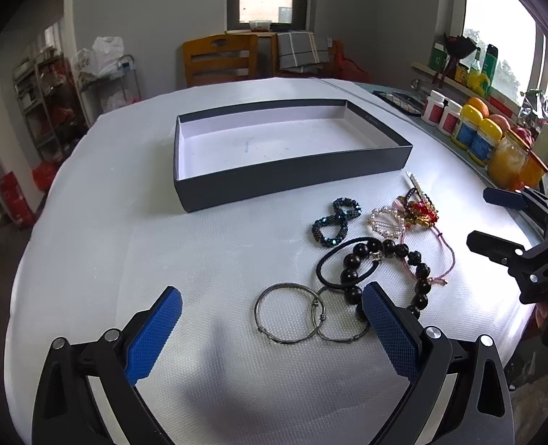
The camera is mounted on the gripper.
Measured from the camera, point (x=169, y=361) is 12 cm away.
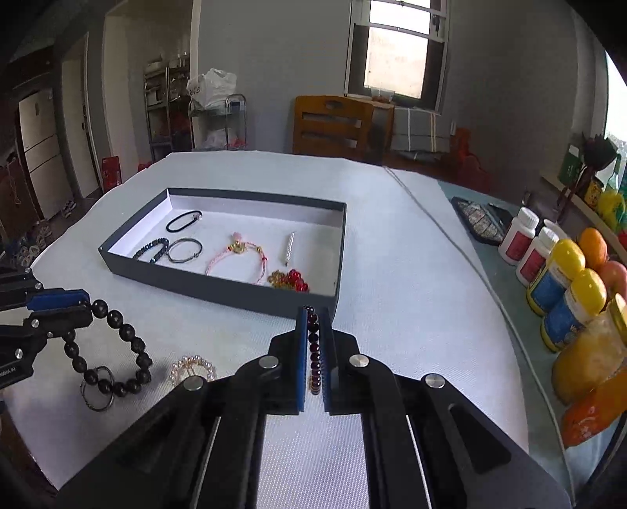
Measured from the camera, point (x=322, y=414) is 15 cm away.
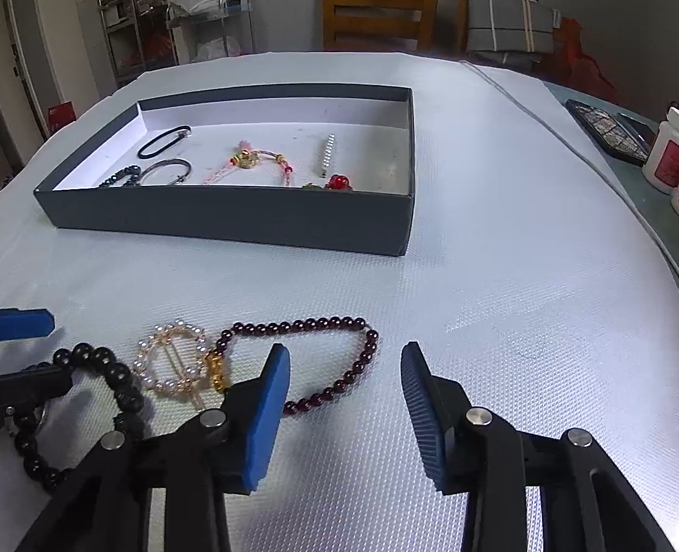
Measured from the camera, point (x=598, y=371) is 13 cm away.
